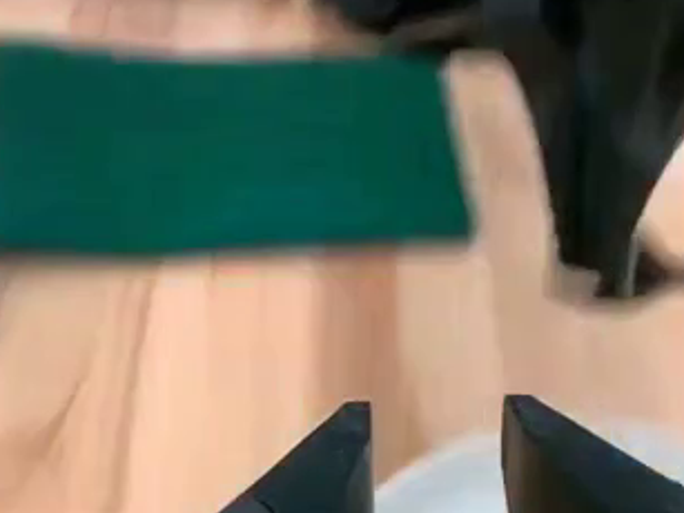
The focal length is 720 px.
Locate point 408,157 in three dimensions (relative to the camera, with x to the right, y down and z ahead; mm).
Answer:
(34, -50, 369)

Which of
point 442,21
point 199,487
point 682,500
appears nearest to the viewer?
point 682,500

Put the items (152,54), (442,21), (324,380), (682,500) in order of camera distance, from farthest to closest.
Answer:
1. (152,54)
2. (324,380)
3. (442,21)
4. (682,500)

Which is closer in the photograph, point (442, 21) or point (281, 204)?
point (442, 21)

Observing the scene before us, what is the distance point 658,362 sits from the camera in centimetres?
32.9

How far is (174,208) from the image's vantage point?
339 mm

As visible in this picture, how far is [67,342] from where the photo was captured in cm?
30.4

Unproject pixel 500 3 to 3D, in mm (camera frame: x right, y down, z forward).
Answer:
(45, -71, 207)

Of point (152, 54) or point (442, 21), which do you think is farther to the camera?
point (152, 54)

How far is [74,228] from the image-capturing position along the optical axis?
0.33 m

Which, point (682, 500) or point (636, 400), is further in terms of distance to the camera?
point (636, 400)

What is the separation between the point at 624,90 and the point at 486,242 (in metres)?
0.17

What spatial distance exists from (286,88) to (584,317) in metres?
0.19

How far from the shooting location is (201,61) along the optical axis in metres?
0.39

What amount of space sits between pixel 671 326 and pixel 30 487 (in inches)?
11.43

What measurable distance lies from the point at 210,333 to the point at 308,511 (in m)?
0.25

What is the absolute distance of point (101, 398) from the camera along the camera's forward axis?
291mm

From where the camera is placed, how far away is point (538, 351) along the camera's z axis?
0.33m

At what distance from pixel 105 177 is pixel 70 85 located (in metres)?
0.05

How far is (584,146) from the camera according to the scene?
20.3 cm

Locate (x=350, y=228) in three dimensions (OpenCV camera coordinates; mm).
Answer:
(5, -13, 346)

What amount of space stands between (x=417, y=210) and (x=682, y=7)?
18.6 cm

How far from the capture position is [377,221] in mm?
349
